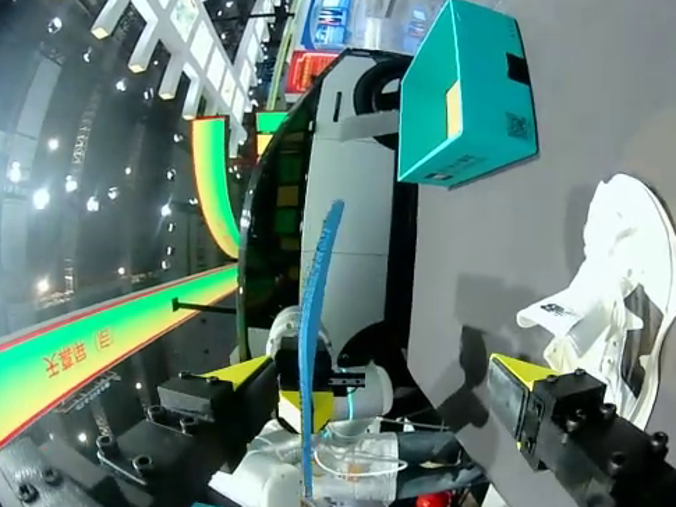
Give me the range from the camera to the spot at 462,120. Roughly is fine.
14in
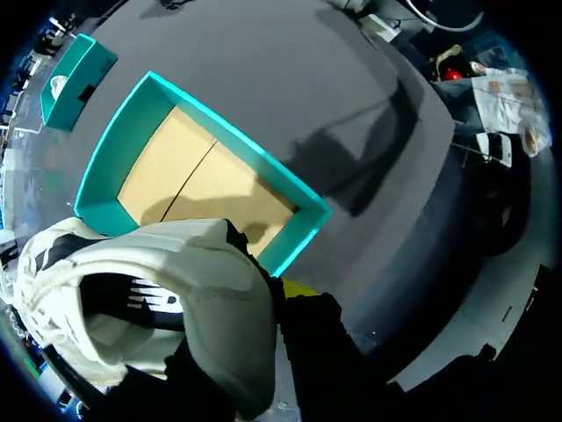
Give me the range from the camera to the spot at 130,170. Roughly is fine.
13in
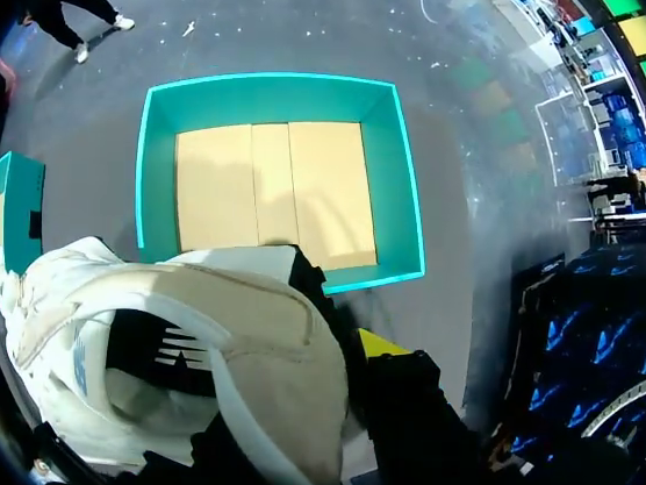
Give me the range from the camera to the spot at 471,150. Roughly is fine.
61in
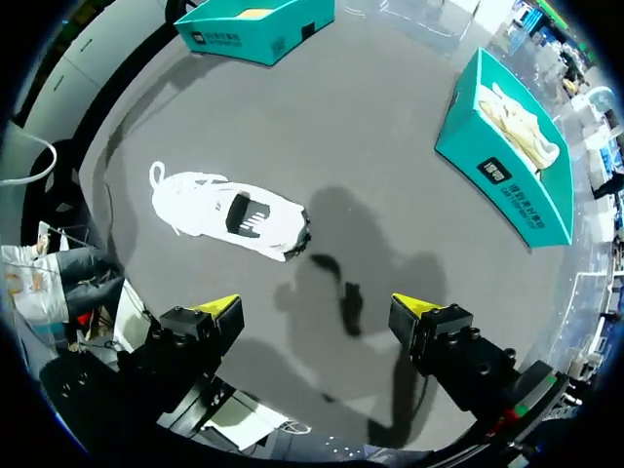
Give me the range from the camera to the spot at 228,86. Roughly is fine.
14in
